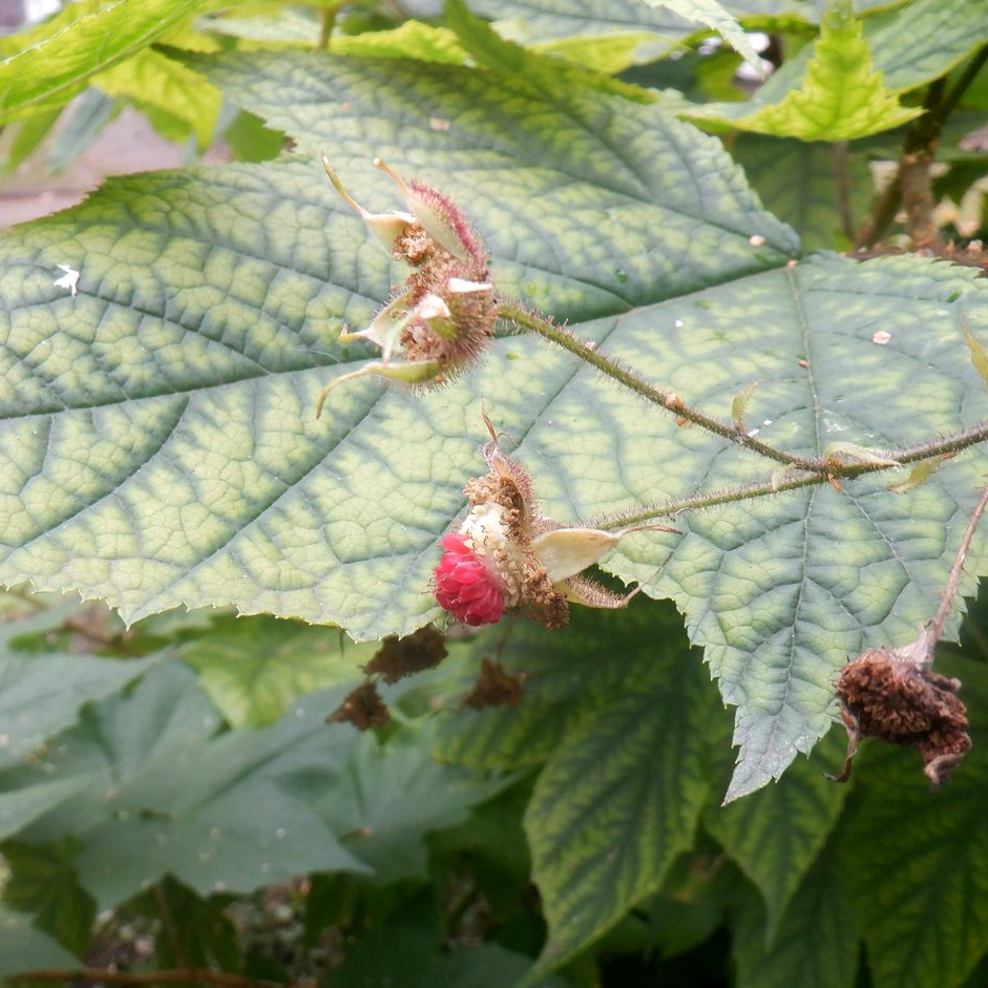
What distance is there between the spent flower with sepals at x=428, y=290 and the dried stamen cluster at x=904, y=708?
~3 inches
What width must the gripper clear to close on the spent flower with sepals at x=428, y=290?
~1 inch
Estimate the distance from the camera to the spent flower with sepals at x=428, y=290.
~6 inches
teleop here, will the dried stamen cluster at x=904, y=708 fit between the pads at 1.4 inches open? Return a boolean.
true
